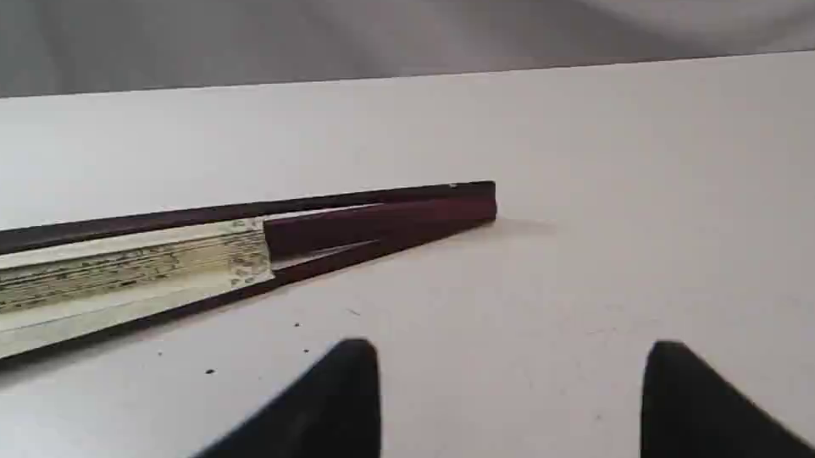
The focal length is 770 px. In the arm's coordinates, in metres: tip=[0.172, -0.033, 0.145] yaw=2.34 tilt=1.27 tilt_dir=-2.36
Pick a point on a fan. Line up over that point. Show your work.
Fan: pixel (130, 269)
Where the gripper would land: below the picture
Error right in the picture ≈ -0.222 m
Error up in the picture ≈ 0.252 m
Picture right, in the arm's axes = (cos(yaw), sin(yaw)) = (cos(2.34), sin(2.34)) = (-0.696, 0.718)
Picture up, in the arm's axes = (-sin(yaw), cos(yaw)) = (-0.718, -0.696)
Move = error right * picture right + error up * picture up = -0.222 * (-0.696, 0.718) + 0.252 * (-0.718, -0.696) = (-0.026, -0.335) m
Target = tip + move = (0.172, -0.033) + (-0.026, -0.335) = (0.146, -0.368) m
Distance to move = sqrt((-0.026)^2 + (-0.335)^2) = 0.336 m
Lined up already (within 0.02 m)? 0.336 >= 0.02, so no
